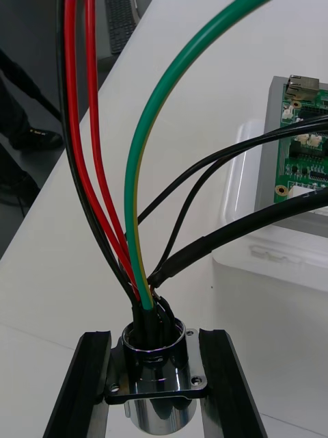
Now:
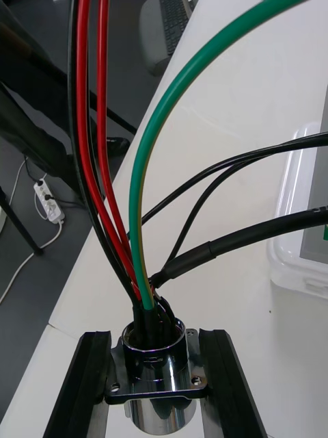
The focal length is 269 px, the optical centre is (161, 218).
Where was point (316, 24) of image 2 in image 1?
[249, 50]
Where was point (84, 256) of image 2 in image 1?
[20, 237]
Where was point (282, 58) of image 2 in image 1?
[223, 71]
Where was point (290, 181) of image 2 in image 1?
[238, 163]
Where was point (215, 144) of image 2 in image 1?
[163, 136]
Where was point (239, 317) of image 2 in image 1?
[184, 294]
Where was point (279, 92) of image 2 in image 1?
[220, 99]
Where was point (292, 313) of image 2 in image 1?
[231, 287]
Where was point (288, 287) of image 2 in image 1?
[227, 264]
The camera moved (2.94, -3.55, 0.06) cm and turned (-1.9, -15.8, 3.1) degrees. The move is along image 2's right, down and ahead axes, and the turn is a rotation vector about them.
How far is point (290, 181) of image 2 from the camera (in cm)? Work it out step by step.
In image 1: (238, 163)
Lens distortion: small
Without the rotation = (238, 163) rotated by (1.9, 15.8, -3.1) degrees = (325, 139)
Disparity in y = 139 - 181 = -42 px
Pixels from centre = 139 - 218 = -79 px
Depth = (focal length * move down - pixels from centre * move ahead) / disparity = (269 * (-3.55) - (-79) * 0.06) / (-42) = (-954.95 - (-4.74)) / (-42) = -950.21 / (-42) = 22.6 cm
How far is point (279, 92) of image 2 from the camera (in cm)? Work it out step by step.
In image 1: (220, 99)
Lens distortion: small
Without the rotation = (220, 99) rotated by (1.9, 15.8, -3.1) degrees = (299, 69)
Disparity in y = 69 - 92 = -23 px
Pixels from centre = 69 - 218 = -149 px
Depth = (focal length * move down - pixels from centre * move ahead) / disparity = (269 * (-3.55) - (-149) * 0.06) / (-23) = (-954.95 - (-8.94)) / (-23) = -946.01 / (-23) = 41.1 cm
